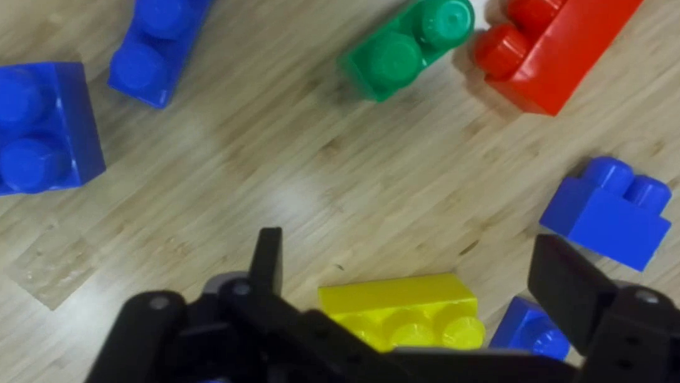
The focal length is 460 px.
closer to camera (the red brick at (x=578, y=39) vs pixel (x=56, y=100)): pixel (x=56, y=100)
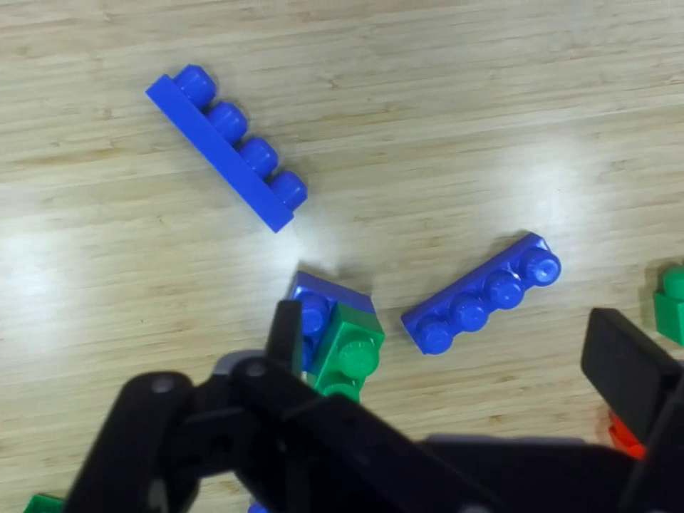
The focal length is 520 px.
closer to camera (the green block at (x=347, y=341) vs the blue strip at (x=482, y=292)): the green block
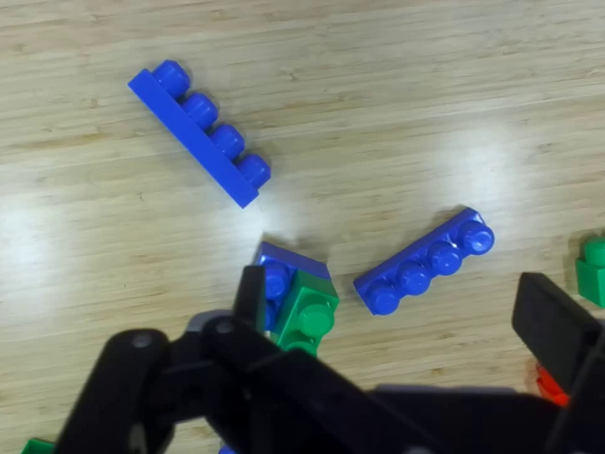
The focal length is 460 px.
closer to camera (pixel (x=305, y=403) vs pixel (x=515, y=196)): pixel (x=305, y=403)
